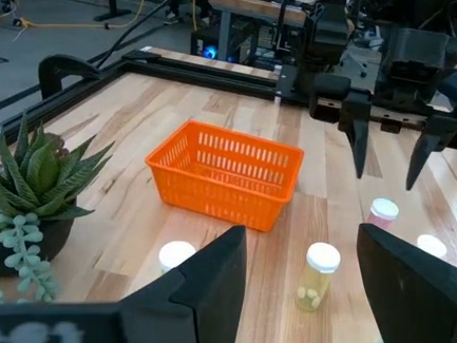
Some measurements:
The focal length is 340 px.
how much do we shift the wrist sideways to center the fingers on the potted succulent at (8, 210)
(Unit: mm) 195 mm left
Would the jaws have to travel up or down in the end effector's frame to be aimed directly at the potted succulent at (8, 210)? down
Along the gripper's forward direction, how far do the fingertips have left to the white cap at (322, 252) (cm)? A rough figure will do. 14 cm
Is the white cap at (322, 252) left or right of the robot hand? right
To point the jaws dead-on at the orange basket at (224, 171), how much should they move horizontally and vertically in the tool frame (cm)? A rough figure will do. 8 cm left, 9 cm down
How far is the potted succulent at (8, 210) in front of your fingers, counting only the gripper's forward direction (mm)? 116 mm
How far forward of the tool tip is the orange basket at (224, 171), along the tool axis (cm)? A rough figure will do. 32 cm
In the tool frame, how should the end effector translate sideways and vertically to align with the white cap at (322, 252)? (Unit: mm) 27 mm right, 92 mm down
